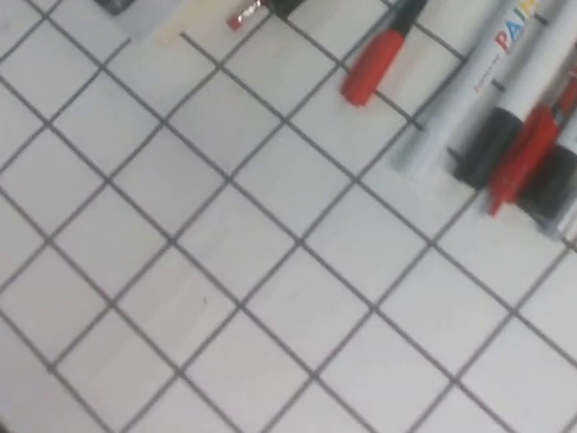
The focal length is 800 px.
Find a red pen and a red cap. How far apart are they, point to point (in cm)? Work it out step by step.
Red pen: pixel (543, 126), depth: about 36.9 cm
Red cap: pixel (376, 60), depth: about 38.6 cm
Difference in the image plane: about 8.4 cm
Depth difference = 38.6 - 36.9 = 1.7 cm
Straight-line distance = sqrt(difference in the image plane^2 + depth difference^2) = sqrt(8.4^2 + 1.7^2) = 8.6 cm
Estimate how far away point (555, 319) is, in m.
0.35
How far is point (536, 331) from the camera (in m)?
0.35
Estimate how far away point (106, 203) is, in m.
0.40
